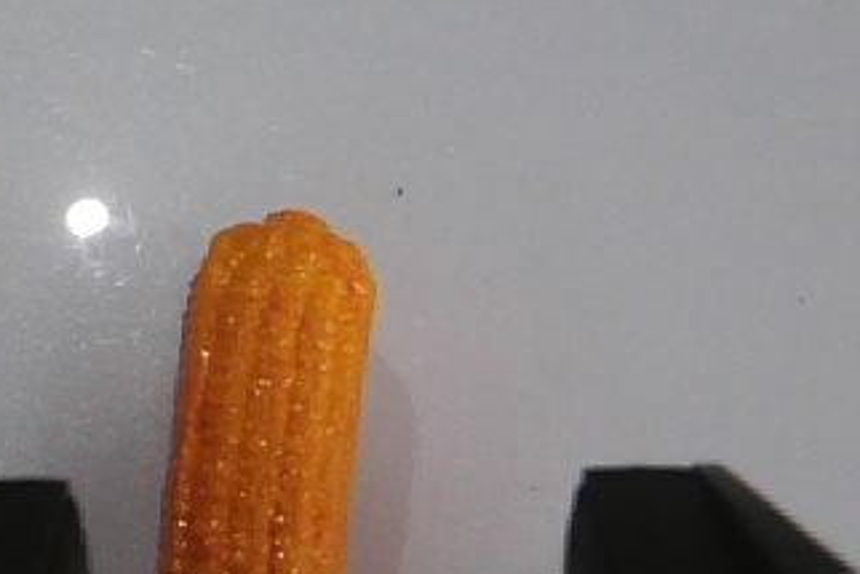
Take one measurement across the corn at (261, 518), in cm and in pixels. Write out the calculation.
Physical size ≈ 4.0 cm
Endpoints: (166, 508), (347, 528)
Size in pixels = √((347 - 166)² + (528 - 508)²) = 182 px
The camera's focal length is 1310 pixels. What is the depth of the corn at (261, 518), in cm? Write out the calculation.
Distance = focal length · physical size / size in pixels = 1310 · 4.0 / 182 = 28.8 cm
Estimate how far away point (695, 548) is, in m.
0.102
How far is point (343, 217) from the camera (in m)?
0.367
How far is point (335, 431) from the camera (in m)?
0.296
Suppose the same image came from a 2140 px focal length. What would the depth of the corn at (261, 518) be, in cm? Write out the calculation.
Distance = focal length · physical size / size in pixels = 2140 · 4.0 / 182 = 47.0 cm
